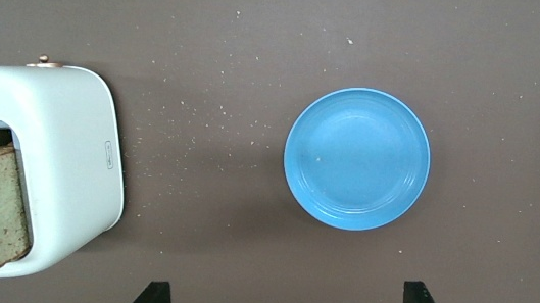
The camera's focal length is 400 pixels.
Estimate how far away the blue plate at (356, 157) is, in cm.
54.6
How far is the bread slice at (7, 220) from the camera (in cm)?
39.0
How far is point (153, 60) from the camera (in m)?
0.538
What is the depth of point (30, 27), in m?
0.530
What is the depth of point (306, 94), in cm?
54.8
